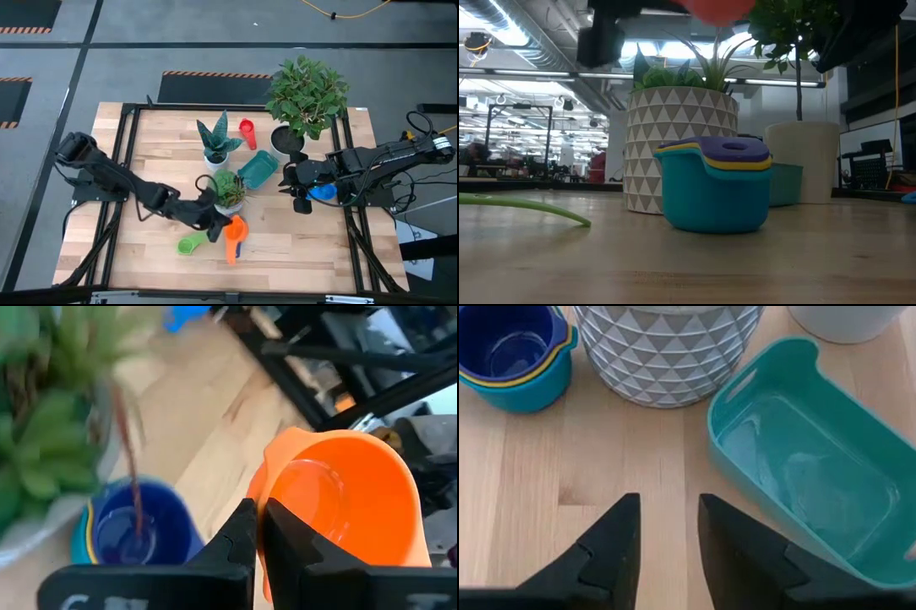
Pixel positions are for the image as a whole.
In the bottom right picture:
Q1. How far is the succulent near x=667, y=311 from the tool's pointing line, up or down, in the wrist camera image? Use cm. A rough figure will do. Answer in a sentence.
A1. Move 5 cm up.

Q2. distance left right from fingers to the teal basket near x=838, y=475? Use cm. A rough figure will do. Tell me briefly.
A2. Should be 14 cm right.

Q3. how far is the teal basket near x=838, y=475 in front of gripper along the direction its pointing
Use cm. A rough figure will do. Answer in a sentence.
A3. It's 16 cm.

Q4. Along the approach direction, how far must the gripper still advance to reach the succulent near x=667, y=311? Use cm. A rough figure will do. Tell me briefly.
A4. Around 10 cm forward.

